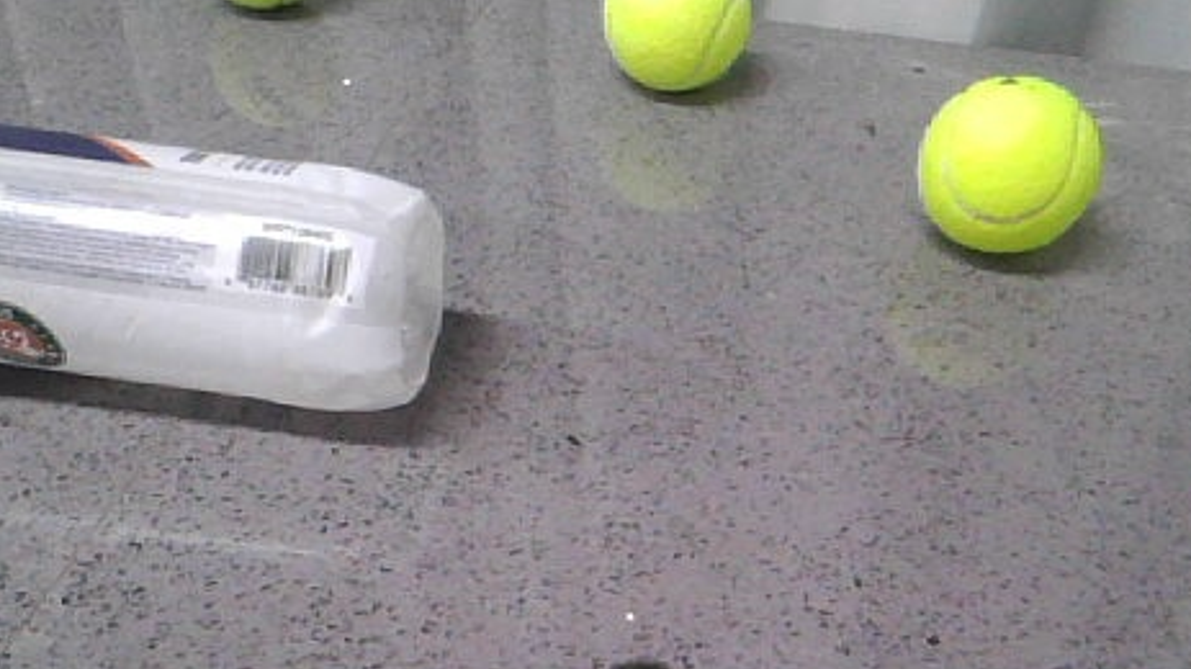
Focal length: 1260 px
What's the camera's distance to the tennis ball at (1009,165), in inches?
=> I'd say 18.4 in.
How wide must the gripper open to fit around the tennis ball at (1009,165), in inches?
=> I'd put it at 2.5 in.
